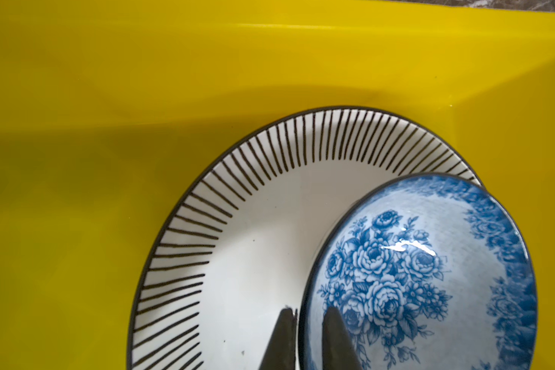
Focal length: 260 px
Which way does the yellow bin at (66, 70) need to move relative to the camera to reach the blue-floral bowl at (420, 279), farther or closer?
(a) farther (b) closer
(a) farther

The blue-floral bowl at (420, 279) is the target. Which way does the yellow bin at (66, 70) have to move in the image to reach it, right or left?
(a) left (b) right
(b) right

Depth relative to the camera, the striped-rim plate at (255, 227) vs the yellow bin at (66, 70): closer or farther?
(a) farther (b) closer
(a) farther

